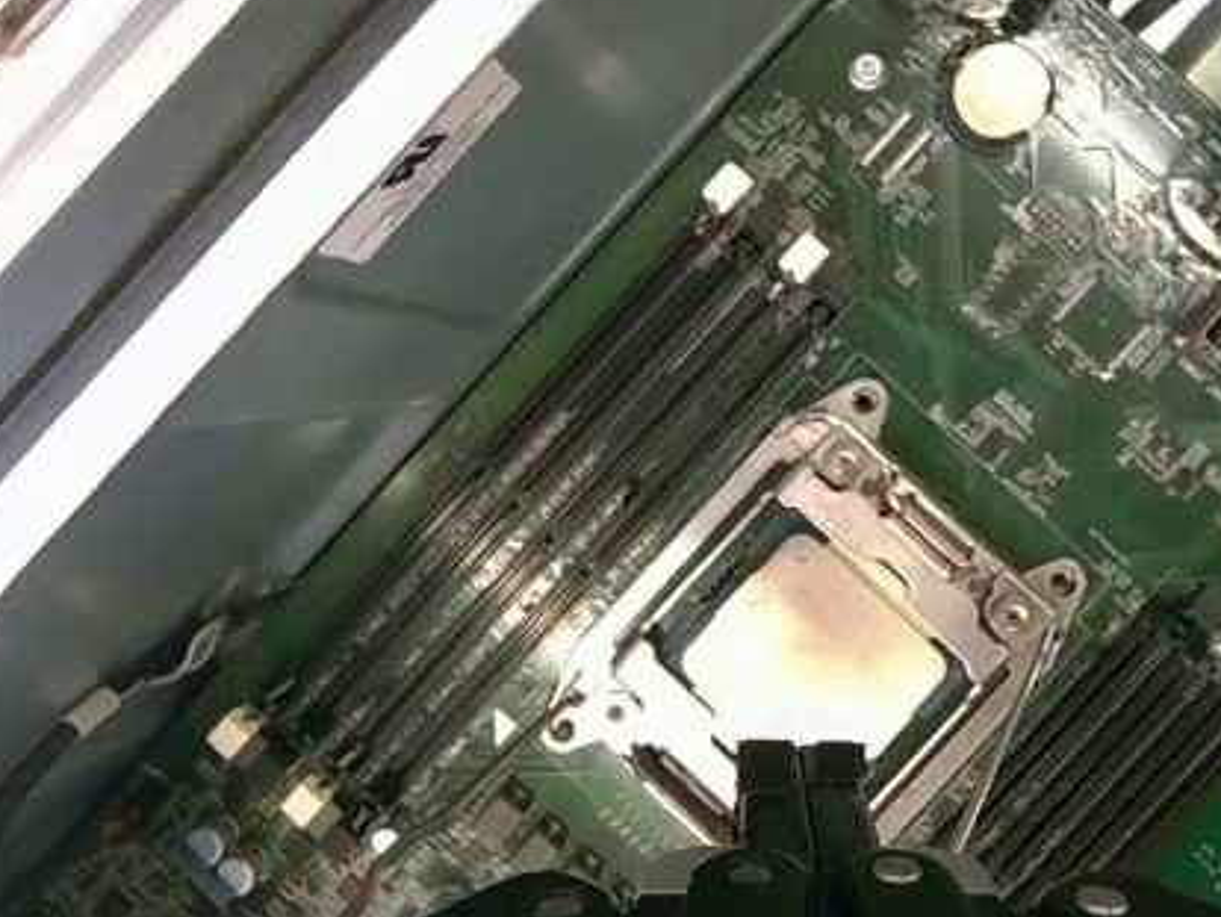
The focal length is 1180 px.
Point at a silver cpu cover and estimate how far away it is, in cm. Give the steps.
Position in the image: (824, 602)
Edges: (679, 806), (949, 513)
Size in pixels = sqrt((949 - 679)^2 + (806 - 513)^2) = 398 px
Actual size: about 8.2 cm
Distance = focal length * actual size / size in pixels = 1180 * 8.2 / 398 = 24.3 cm
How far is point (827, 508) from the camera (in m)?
0.24
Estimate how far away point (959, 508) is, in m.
0.24
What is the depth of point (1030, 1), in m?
0.24
